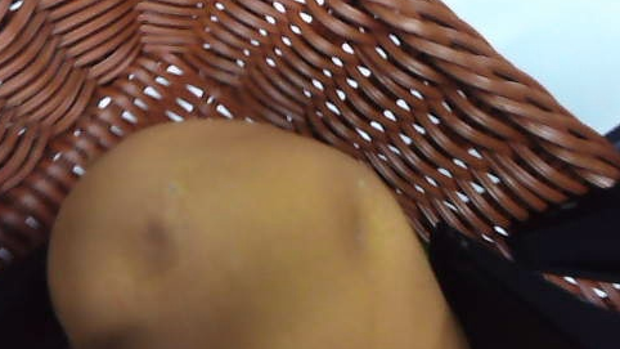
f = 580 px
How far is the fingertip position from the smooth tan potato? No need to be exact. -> About 5 cm.
